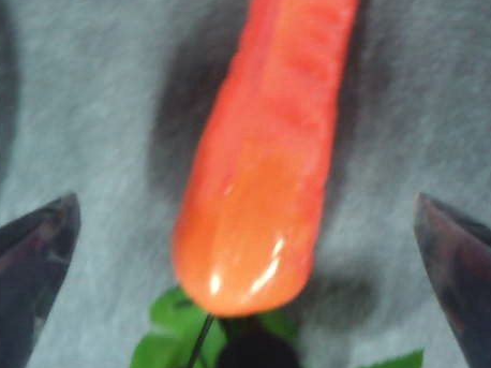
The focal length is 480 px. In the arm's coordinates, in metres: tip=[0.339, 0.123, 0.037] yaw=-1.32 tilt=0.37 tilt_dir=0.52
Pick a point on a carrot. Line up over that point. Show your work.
Carrot: pixel (273, 116)
Going straight down, the gripper lands at: (249, 206)
Offset right in the image ≈ 0.006 m
Offset up in the image ≈ 0.025 m
Image right, in the arm's axes = (cos(yaw), sin(yaw)) = (cos(-1.32), sin(-1.32)) = (0.248, -0.969)
Image up, in the arm's axes = (-sin(yaw), cos(yaw)) = (0.969, 0.248)
Move = offset right · image right + offset up · image up = 0.006 · (0.248, -0.969) + 0.025 · (0.969, 0.248) = (0.026, 0.000) m
Goal = tip + move = (0.339, 0.123) + (0.026, 0.000) = (0.365, 0.123) m
Length of the move = √(0.026² + 0.000²) = 0.026 m
Already lined up (within 0.02 m)? 0.026 ≥ 0.02, so no
